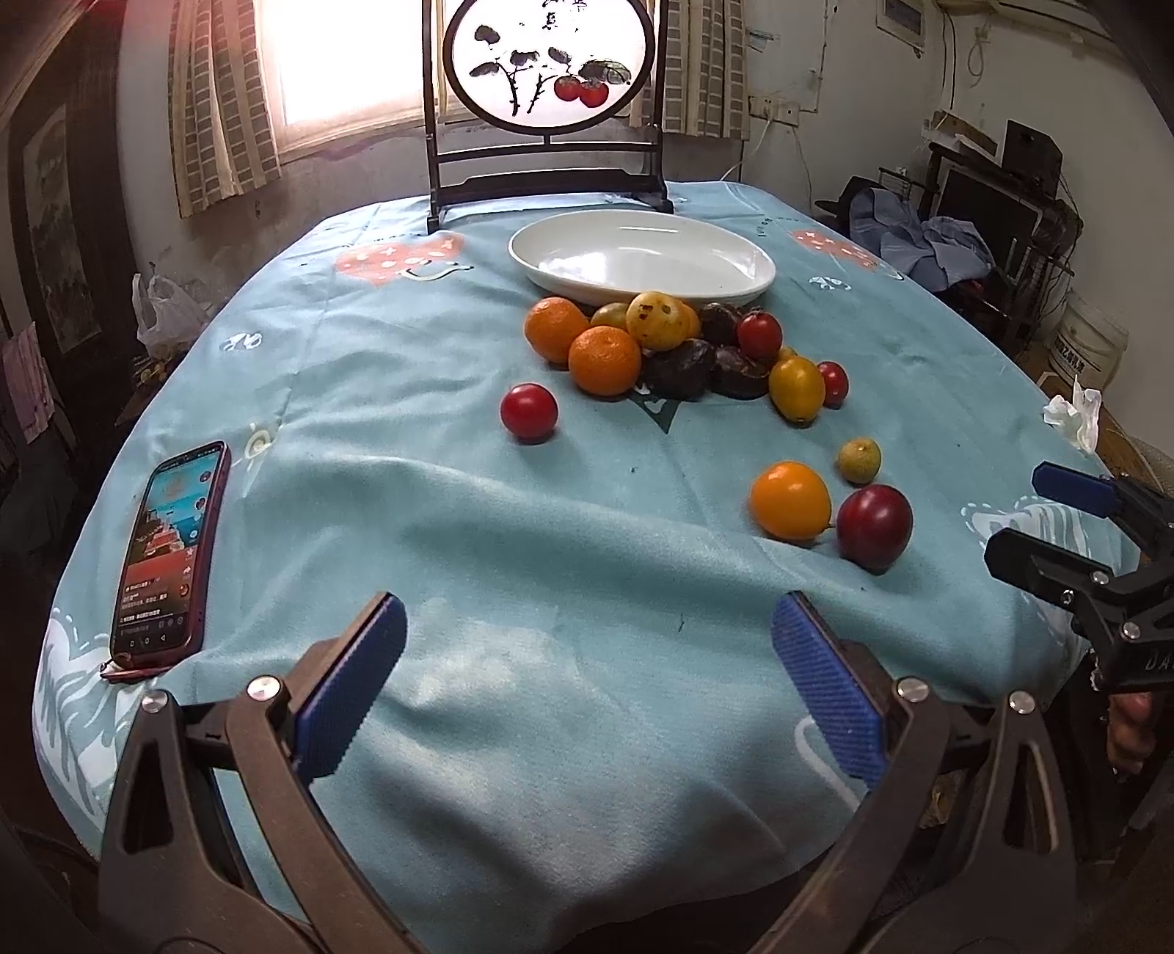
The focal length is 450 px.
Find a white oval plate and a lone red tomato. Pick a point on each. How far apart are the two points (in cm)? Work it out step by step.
White oval plate: pixel (643, 254), depth ≈ 44.8 cm
Lone red tomato: pixel (529, 412), depth ≈ 23.7 cm
Gap across the image ≈ 22.0 cm
Depth gap = 44.8 - 23.7 = 21.1 cm
Total distance = sqrt(gap across the image^2 + depth gap^2) = sqrt(22.0^2 + 21.1^2) = 30.5 cm
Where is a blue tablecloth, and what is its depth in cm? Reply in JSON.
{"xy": [514, 588], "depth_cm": 17.9}
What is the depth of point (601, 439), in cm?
24.9
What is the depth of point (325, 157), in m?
0.888
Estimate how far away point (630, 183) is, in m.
0.614
